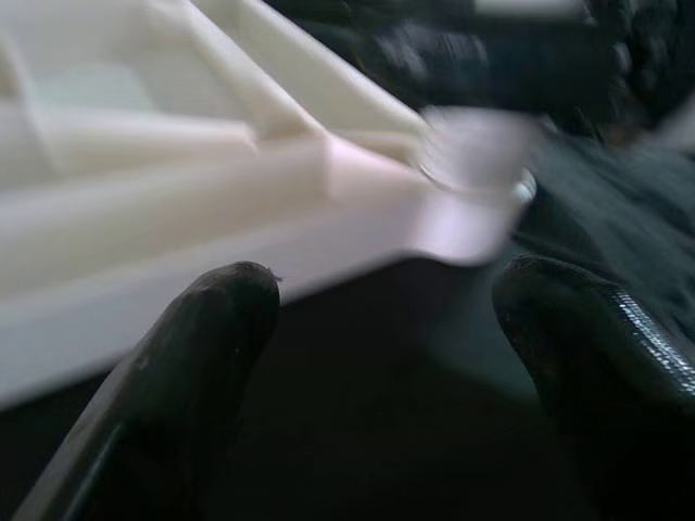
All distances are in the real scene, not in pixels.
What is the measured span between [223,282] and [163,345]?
0.059ft

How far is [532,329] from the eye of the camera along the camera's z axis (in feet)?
0.273

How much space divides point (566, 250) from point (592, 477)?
0.170 metres

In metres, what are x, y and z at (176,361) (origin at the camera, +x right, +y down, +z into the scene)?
(-0.025, 0.014, 0.061)

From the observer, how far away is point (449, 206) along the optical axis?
18.1 cm

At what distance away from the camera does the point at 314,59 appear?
0.804 ft

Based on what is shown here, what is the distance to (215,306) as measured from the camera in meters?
0.071

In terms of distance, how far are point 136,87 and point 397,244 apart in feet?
0.628

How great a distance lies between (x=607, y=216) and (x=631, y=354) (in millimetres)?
204

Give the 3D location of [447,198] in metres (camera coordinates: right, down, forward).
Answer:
(0.038, -0.026, 0.177)

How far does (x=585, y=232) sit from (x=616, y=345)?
0.605ft

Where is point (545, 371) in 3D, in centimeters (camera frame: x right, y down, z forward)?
(3.5, 2.0, 8.0)

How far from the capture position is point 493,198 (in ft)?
0.575

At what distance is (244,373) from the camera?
0.079m

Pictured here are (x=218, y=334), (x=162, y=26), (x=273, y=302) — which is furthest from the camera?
(x=162, y=26)

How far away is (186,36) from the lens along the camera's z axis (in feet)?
0.933

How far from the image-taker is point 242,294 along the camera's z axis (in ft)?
0.259

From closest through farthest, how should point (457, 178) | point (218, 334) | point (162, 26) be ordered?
point (218, 334) < point (457, 178) < point (162, 26)

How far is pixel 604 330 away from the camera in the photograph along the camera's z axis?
0.066 metres

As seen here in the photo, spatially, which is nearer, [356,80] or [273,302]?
[273,302]

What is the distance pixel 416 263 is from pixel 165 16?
23.1cm

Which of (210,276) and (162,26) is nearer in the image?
(210,276)

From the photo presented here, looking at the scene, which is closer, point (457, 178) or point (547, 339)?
point (547, 339)
